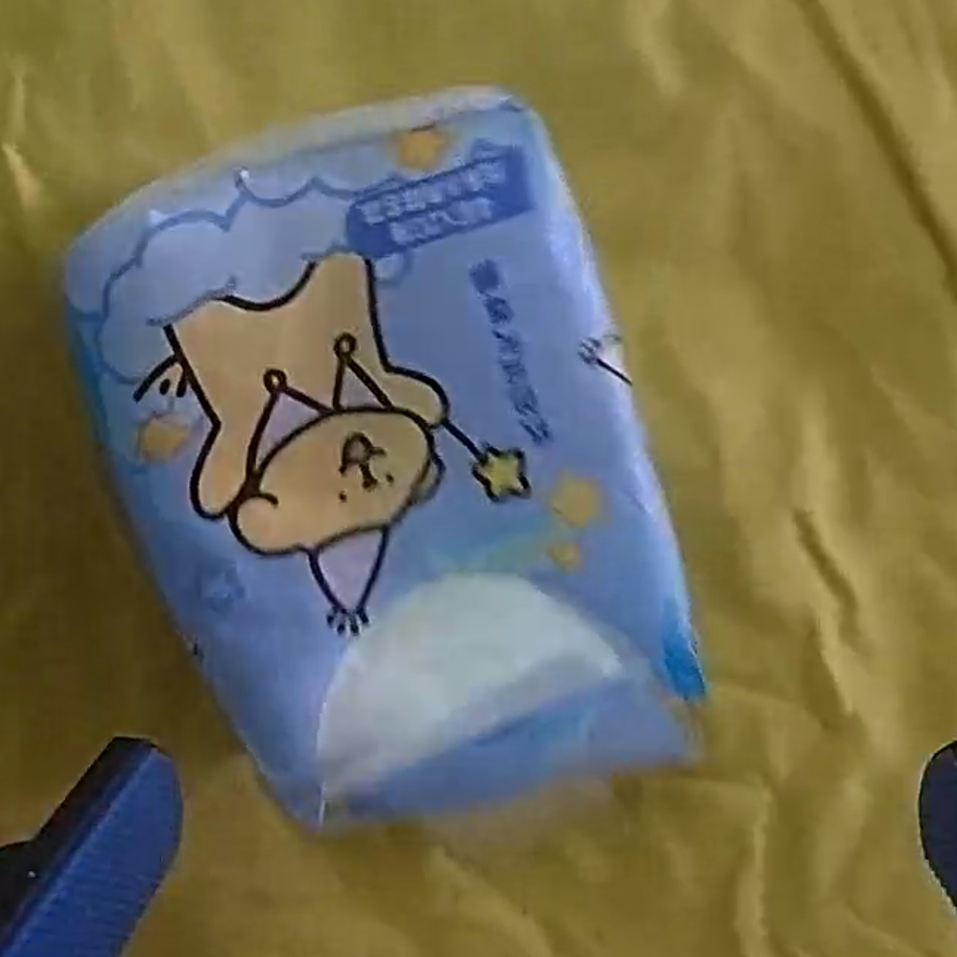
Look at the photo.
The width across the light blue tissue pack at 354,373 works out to 0.064 metres.
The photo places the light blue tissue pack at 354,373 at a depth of 0.103 metres.
